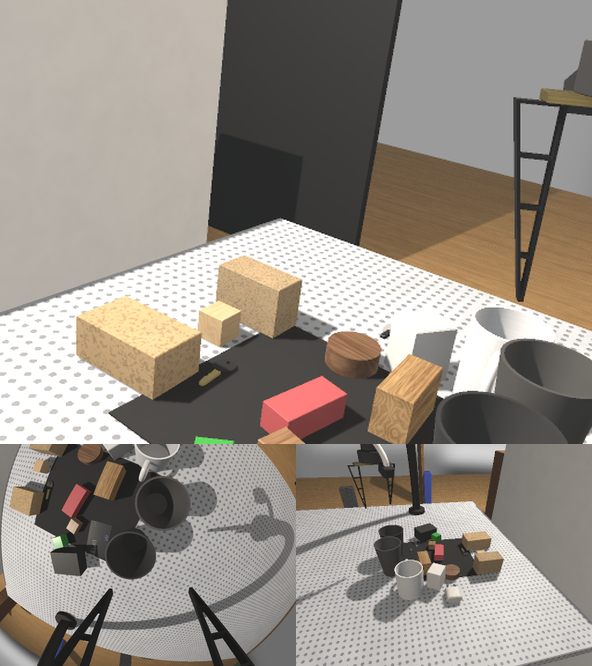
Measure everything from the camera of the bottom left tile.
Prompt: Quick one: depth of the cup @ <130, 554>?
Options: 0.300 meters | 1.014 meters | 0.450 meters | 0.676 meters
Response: 0.300 meters

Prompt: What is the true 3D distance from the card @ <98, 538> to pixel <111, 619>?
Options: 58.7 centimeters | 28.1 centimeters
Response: 28.1 centimeters

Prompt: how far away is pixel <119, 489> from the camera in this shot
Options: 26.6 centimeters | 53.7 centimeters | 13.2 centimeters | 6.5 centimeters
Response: 26.6 centimeters

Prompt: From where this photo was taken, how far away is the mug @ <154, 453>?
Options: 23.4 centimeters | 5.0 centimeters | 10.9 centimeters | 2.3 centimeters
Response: 23.4 centimeters

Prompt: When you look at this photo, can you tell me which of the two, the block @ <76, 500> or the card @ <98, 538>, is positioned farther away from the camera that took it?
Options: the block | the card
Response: the card

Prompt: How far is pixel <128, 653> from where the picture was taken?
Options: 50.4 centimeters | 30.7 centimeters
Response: 50.4 centimeters

